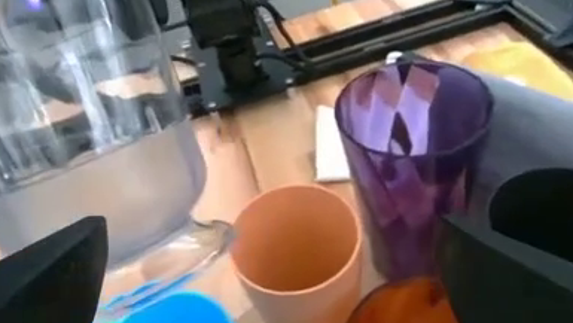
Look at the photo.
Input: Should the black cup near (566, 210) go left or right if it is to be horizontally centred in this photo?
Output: left
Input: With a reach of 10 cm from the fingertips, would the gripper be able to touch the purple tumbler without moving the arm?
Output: no
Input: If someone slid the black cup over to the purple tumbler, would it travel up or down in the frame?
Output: up
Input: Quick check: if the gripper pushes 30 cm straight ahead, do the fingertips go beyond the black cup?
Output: yes
